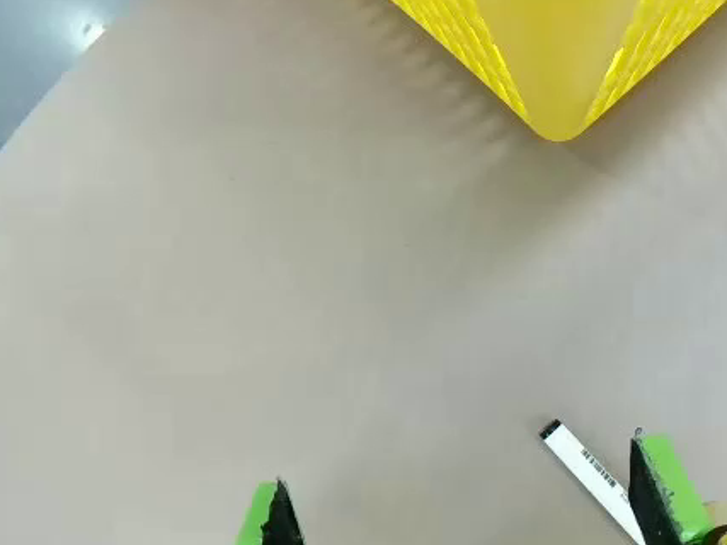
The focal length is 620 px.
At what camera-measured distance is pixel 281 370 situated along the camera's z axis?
0.865 ft

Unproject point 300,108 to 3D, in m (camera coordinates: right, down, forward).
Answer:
(-0.030, -0.076, 0.278)

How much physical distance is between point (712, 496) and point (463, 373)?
0.379ft

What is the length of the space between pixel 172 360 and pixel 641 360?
20.6 centimetres

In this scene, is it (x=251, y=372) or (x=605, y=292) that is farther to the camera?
(x=251, y=372)

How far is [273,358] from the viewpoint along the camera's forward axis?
26.5 cm

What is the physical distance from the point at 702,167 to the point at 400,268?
0.134 meters

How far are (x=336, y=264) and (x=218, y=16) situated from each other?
0.150 m

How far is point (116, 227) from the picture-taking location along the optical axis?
0.298 m

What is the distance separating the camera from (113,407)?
0.938 feet

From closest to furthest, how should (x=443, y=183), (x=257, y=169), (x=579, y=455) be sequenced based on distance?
(x=579, y=455) → (x=443, y=183) → (x=257, y=169)

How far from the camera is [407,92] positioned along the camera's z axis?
265 millimetres

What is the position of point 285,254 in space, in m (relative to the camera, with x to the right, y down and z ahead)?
(-0.035, -0.008, 0.270)

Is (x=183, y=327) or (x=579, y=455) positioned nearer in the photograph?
(x=579, y=455)

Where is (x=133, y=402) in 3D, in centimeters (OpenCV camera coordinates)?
(-11.3, 6.3, 28.3)

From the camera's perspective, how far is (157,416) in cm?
27.8

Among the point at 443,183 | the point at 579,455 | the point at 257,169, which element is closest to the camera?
the point at 579,455

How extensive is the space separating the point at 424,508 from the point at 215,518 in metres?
0.098

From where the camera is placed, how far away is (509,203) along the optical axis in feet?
0.808

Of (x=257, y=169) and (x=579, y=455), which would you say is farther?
(x=257, y=169)

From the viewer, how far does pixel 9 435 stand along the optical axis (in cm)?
30.5

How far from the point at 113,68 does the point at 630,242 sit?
11.07 inches

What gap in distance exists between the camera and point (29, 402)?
30.2 cm
